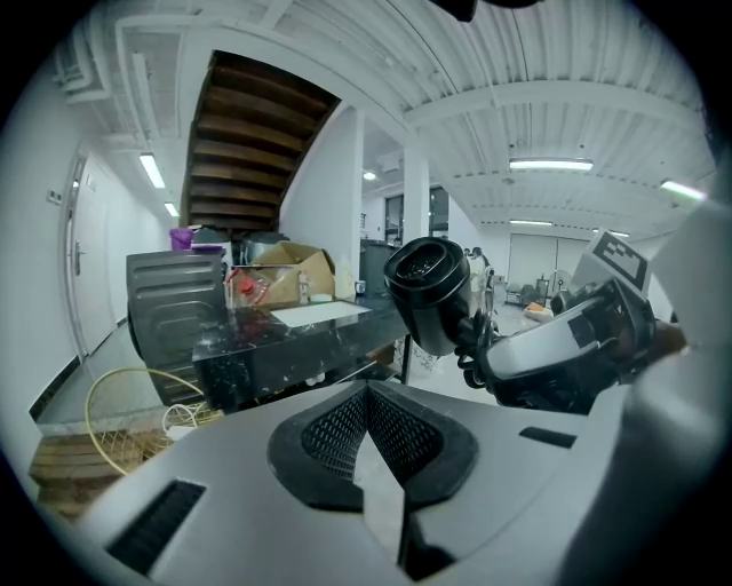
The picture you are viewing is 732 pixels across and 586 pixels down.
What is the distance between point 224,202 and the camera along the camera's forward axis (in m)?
1.737

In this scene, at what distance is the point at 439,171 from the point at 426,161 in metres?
0.841

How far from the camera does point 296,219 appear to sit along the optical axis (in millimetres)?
2070

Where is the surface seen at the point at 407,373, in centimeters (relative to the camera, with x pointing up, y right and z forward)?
(-52.4, 28.2, 106.3)

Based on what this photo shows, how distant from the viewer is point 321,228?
1.714 metres

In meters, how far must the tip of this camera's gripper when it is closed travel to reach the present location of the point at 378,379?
1.042

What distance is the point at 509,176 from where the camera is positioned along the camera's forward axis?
2157 mm

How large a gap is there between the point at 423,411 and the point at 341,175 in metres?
1.829

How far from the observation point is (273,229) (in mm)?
2493

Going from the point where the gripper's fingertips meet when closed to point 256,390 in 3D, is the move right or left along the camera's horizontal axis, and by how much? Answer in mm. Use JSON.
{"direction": "left", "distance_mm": 295}

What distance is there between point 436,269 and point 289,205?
266.6 cm

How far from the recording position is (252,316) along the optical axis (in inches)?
24.58

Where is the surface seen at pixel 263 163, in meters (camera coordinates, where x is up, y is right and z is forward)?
(1.452, -1.117, 1.474)

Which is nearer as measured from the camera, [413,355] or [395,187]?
[413,355]

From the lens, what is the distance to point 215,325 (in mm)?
483

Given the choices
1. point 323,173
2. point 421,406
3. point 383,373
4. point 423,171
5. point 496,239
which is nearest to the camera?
point 421,406

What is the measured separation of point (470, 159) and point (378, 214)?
3.918 meters

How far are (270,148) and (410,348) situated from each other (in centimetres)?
237.4

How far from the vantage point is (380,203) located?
18.564ft

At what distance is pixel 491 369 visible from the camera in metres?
0.091

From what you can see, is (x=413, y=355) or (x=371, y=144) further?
(x=371, y=144)

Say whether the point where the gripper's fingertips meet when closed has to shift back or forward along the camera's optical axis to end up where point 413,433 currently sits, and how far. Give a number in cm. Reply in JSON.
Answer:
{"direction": "back", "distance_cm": 4.4}

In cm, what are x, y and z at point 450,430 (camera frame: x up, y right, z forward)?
(-5.4, 3.4, 5.4)

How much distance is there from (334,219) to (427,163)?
146.3 cm

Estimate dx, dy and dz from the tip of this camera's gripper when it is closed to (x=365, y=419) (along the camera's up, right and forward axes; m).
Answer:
(-0.027, -0.008, -0.013)

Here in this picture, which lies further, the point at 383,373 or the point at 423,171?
the point at 423,171

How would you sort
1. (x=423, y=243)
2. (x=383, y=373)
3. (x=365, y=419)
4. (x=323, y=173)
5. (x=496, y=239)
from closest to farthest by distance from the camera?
(x=365, y=419) → (x=423, y=243) → (x=383, y=373) → (x=323, y=173) → (x=496, y=239)
